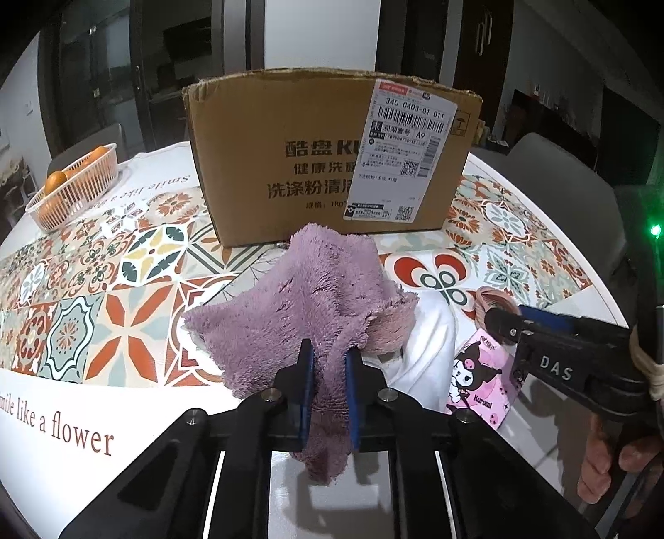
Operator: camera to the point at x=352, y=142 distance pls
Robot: Roughly 167 mm from the viewpoint.
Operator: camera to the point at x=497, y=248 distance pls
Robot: Roughly 248 mm from the viewpoint.
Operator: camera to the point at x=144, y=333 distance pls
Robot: Roughly 160 mm from the viewpoint.
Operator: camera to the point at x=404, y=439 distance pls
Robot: Roughly 58 mm from the viewpoint.
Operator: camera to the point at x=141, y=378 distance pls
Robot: Roughly 136 mm from the viewpoint.
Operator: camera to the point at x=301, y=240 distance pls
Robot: Roughly 156 mm from the viewpoint.
